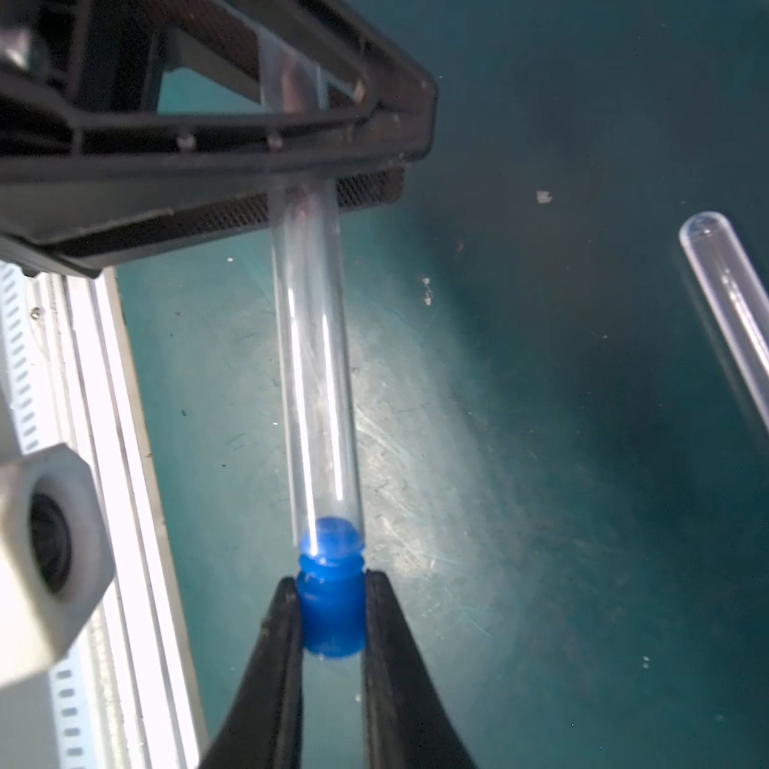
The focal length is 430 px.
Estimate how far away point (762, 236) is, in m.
0.153
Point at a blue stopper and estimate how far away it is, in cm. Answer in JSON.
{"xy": [329, 580], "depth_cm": 8.6}
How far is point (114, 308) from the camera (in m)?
0.309
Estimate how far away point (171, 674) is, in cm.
25.7
